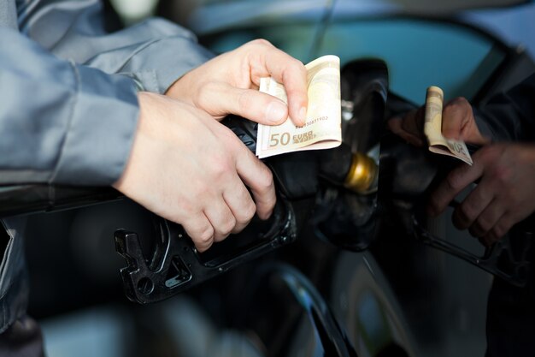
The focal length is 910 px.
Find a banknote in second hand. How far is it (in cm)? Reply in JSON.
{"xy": [316, 113], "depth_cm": 74.2}
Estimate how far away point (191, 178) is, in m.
0.732
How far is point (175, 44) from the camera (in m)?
0.941
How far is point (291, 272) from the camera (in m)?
0.950
